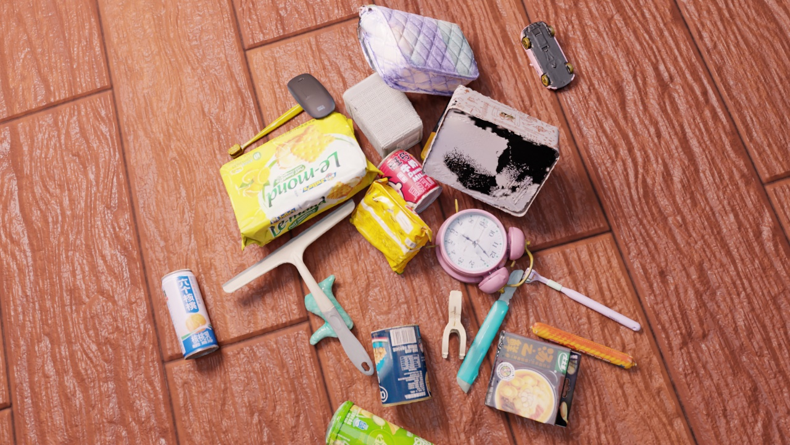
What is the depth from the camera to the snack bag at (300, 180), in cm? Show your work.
Opposite edges: (241, 248), (381, 171)
Actual size across the line of sight ≈ 25.6 cm
Apparent size = √((381 − 241)² + (248 − 171)²) = 160 px
Focal length ≈ 570 px
Distance = focal length × actual size / apparent size = 570 × 25.6 / 160 = 91.2 cm
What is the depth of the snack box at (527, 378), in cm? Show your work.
Opposite edges: (492, 370), (574, 388)
Actual size across the line of sight ≈ 12.5 cm
Apparent size = √((574 − 492)² + (388 − 370)²) = 84 px
Distance = focal length × actual size / apparent size = 570 × 12.5 / 84 = 84.8 cm
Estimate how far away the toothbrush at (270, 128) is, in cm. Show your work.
Opposite edges: (229, 155), (301, 107)
Actual size across the line of sight ≈ 15.0 cm
Apparent size = √((301 − 229)² + (155 − 107)²) = 87 px
Distance = focal length × actual size / apparent size = 570 × 15.0 / 87 = 98.3 cm
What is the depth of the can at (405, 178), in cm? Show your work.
Opposite edges: (388, 154), (431, 203)
Actual size across the line of sight ≈ 10.5 cm
Apparent size = √((431 − 388)² + (203 − 154)²) = 65 px
Distance = focal length × actual size / apparent size = 570 × 10.5 / 65 = 92.1 cm
